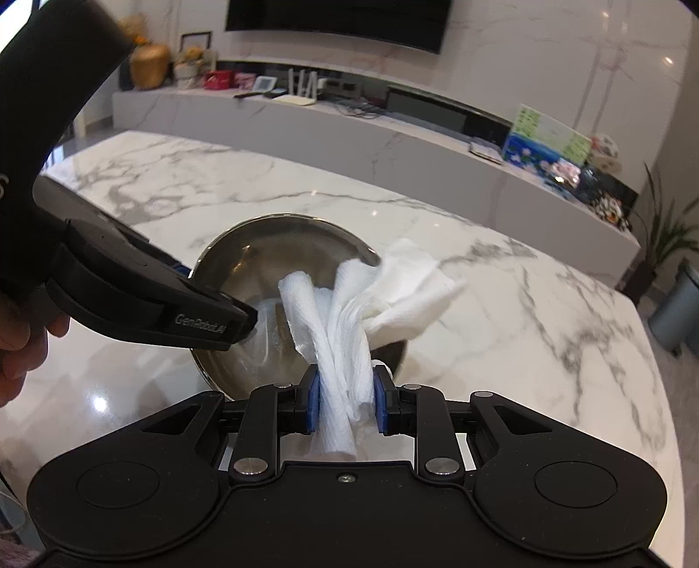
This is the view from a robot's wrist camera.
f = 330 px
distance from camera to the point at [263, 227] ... 7.4 inches
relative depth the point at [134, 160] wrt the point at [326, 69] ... -36.5 inches
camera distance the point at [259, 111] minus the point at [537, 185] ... 9.6 inches
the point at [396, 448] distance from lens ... 7.4 inches
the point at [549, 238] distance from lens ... 48.9 inches
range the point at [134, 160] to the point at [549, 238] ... 59.2 inches
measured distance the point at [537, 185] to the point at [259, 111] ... 52.3 inches
